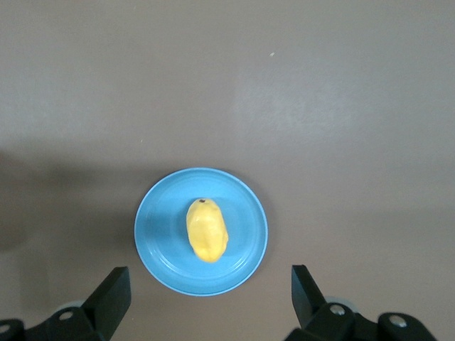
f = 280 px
The yellow potato near x=207, y=230 lies roughly 0.20 m from the fingertips.
The blue plate near x=161, y=234 lies roughly 0.28 m from the fingertips.
